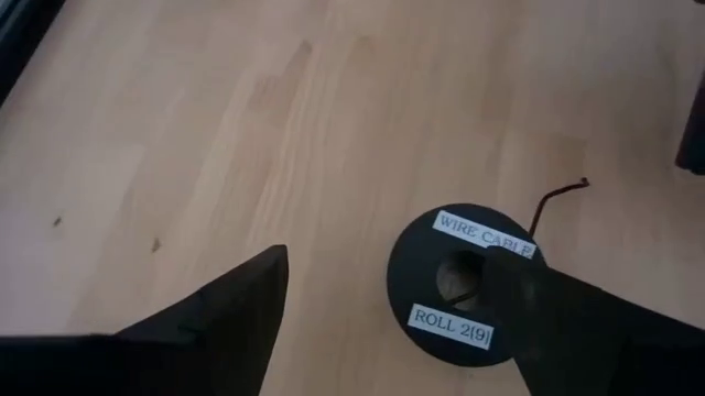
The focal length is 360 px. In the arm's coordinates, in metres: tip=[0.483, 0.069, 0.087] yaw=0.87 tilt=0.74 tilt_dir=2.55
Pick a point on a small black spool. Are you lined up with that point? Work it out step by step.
Small black spool: pixel (468, 281)
Spot straight below the gripper: (390, 285)
Error right in the image ≈ 0.034 m
Error up in the image ≈ 0.001 m
Image right, in the arm's axes = (cos(yaw), sin(yaw)) = (cos(0.87), sin(0.87)) = (0.645, 0.764)
Image up, in the arm's axes = (-sin(yaw), cos(yaw)) = (-0.764, 0.645)
Move = error right × image right + error up × image up = 0.034 × (0.645, 0.764) + 0.001 × (-0.764, 0.645) = (0.021, 0.027) m
Goal = tip + move = (0.483, 0.069) + (0.021, 0.027) = (0.504, 0.096) m
Length of the move = √(0.021² + 0.027²) = 0.034 m
Lined up (within 0.02 m)? 0.034 ≥ 0.02, so no
